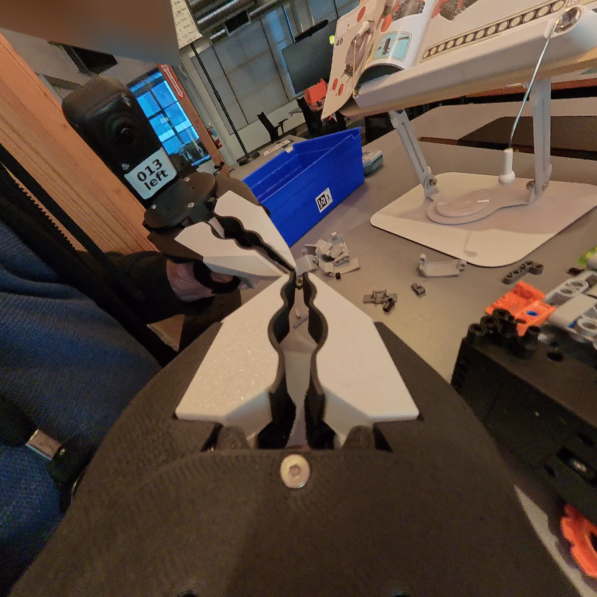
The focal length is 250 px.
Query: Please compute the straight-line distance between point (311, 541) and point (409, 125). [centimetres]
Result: 42.1 cm.
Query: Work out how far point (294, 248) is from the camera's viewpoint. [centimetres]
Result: 46.5 cm.
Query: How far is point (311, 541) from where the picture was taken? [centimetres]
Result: 4.1 cm.
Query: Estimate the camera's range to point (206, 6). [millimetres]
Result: 4423 mm.
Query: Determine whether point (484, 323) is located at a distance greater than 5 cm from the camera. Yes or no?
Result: Yes.
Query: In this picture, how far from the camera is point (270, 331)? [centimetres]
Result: 9.0 cm.
